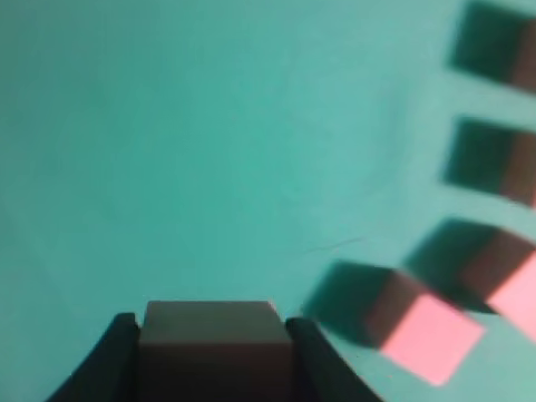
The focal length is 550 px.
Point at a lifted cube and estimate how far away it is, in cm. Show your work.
Pixel: (212, 376)
Opposite edges: (137, 391), (292, 391)
Span in pixels = 292 - 137 = 155 px
Real span: about 3.0 cm
Depth = focal length * real span / span in pixels = 550 * 3.0 / 155 = 10.6 cm
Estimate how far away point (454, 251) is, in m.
0.24
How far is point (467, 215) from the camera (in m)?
0.24
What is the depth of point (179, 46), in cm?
22.3
